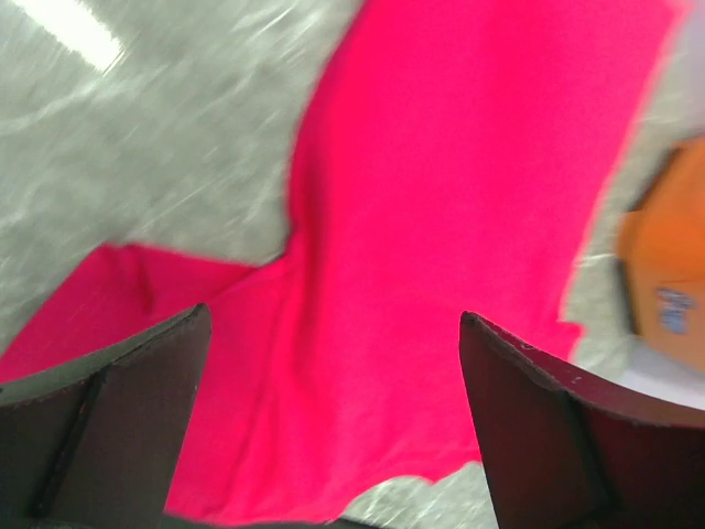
Q: Relative to the TCP, is the red shirt at (441, 220) off to the right? Answer yes or no.
A: Yes.
Q: From the fingertips, how far forward (along the gripper axis) is the red shirt at (441, 220) (mm)? A rough figure will do.
A: 194
